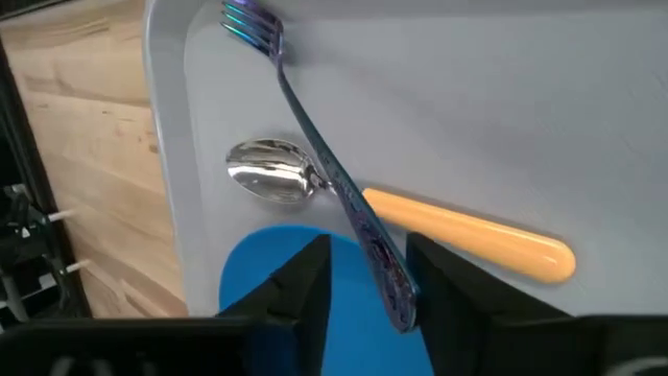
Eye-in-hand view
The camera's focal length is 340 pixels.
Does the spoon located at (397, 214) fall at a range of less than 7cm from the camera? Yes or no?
no
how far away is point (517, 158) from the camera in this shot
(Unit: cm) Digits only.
14.3
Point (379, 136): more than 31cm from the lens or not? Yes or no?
no
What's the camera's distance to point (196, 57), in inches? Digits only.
9.6
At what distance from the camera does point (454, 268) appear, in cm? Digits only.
7.8
